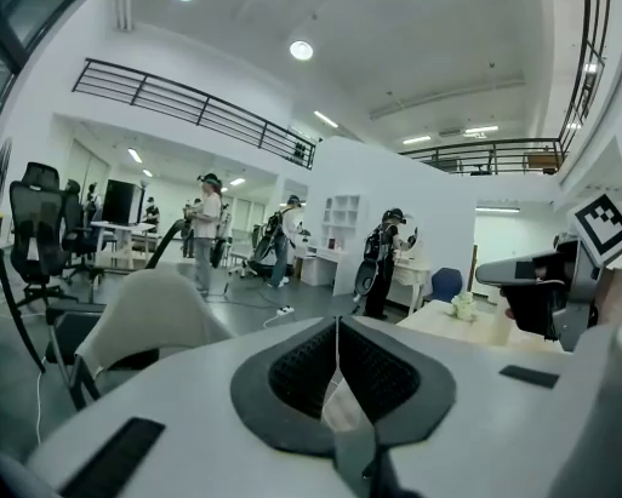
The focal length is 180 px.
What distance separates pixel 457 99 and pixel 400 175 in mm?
4490

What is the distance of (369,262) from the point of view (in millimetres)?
2337

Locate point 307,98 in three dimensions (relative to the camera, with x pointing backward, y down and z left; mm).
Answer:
(-4670, -4698, 249)

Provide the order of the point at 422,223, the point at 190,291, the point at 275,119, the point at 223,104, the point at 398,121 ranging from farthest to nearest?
the point at 398,121
the point at 275,119
the point at 223,104
the point at 422,223
the point at 190,291

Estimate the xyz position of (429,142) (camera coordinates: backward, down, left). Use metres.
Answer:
(-5.640, -4.246, -4.709)

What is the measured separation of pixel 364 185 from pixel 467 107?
5.208 metres

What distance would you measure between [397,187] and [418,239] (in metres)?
1.050

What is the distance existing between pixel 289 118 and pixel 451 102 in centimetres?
532.7

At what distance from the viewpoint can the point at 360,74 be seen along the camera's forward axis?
376.9 cm

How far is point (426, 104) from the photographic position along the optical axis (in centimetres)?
424.6

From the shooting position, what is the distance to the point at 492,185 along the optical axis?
2.725 metres

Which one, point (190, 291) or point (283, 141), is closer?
point (190, 291)

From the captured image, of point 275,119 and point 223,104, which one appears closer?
point 223,104

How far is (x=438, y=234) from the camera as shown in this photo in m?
2.415

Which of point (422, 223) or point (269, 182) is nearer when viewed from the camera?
point (422, 223)

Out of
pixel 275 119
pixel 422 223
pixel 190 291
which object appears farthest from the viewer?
pixel 275 119

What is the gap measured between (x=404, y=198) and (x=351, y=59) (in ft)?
14.008

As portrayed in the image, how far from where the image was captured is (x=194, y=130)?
10.298ft

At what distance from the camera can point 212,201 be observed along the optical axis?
2.313 meters

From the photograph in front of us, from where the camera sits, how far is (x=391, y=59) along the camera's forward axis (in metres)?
3.029

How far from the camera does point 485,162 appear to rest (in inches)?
116.71

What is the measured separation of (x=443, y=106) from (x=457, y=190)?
4704 millimetres

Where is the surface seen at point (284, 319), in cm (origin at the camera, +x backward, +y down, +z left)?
(-214.5, 83.4, 32.3)
